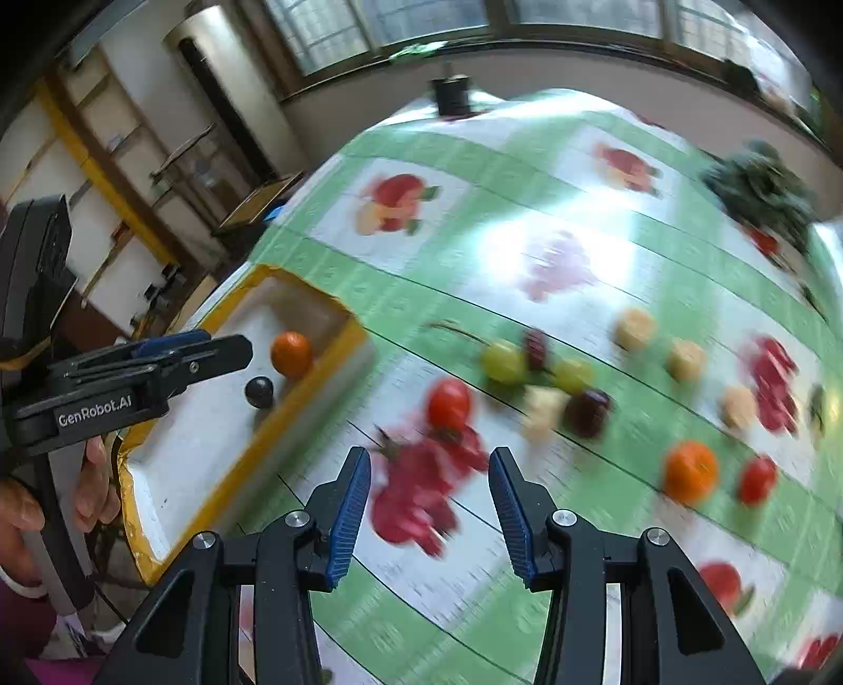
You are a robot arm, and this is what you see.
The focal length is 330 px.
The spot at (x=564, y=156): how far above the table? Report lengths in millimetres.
Relative to the table, the height of the spot at (x=564, y=156) is 22 mm.
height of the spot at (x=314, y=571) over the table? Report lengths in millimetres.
Measured up from the table, the spot at (x=314, y=571) is at 128 mm.
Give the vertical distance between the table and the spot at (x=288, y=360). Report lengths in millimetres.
The spot at (x=288, y=360) is 24 mm above the table.
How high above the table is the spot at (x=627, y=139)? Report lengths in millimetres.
Relative to the table, the height of the spot at (x=627, y=139) is 28 mm.
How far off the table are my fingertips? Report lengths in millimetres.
The tool tip's height over the table is 67 mm.
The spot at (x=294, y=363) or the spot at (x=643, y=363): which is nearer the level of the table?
The one that's lower is the spot at (x=643, y=363).
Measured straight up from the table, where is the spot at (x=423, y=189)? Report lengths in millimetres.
Relative to the table, the height of the spot at (x=423, y=189) is 25 mm.
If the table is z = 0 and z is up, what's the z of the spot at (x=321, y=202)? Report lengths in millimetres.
Measured up from the table, the spot at (x=321, y=202) is at 32 mm.
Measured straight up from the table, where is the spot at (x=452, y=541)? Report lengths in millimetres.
Measured up from the table, the spot at (x=452, y=541) is at 0 mm.
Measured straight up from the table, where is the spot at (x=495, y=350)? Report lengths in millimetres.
The spot at (x=495, y=350) is 21 mm above the table.
